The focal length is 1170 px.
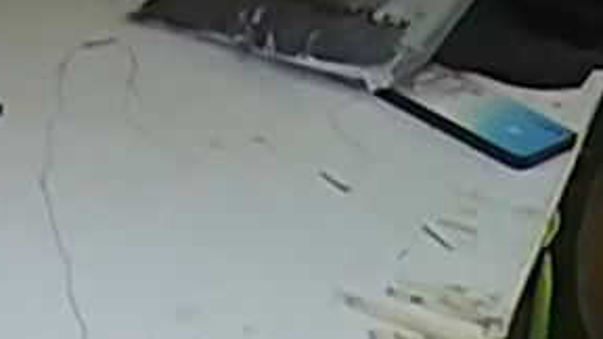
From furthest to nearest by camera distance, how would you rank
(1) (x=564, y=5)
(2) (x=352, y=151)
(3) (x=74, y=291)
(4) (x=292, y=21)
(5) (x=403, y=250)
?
(1) (x=564, y=5)
(4) (x=292, y=21)
(2) (x=352, y=151)
(5) (x=403, y=250)
(3) (x=74, y=291)

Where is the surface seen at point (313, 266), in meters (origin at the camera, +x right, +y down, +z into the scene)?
(0.007, 0.061, 0.742)

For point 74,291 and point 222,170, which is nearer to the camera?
point 74,291

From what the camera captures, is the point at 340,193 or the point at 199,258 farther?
the point at 340,193

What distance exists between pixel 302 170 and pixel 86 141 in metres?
0.157

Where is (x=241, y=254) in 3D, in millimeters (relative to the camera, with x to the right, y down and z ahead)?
(-38, 53, 739)

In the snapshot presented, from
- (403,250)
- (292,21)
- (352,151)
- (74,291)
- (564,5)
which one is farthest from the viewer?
(564,5)

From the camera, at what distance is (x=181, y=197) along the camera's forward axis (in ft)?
2.599

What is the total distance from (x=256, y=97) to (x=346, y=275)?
22.8 cm

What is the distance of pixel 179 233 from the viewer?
0.756 meters

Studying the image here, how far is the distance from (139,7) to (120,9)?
0.056 ft

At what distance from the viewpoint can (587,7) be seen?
1.149 metres

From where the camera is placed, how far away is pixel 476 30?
102.9cm

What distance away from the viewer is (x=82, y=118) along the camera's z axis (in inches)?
34.22

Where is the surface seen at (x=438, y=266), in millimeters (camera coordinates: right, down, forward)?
(89, 63, 761)

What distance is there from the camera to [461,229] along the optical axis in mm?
800

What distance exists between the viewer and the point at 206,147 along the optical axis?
86.6 cm

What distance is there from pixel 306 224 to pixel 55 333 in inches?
7.77

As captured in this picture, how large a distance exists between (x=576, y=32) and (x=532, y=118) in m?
0.285

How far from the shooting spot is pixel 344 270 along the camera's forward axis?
0.740 metres

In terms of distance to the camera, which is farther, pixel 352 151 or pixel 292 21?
pixel 292 21

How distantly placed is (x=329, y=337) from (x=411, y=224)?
0.138 metres

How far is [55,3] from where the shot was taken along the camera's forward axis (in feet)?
3.439
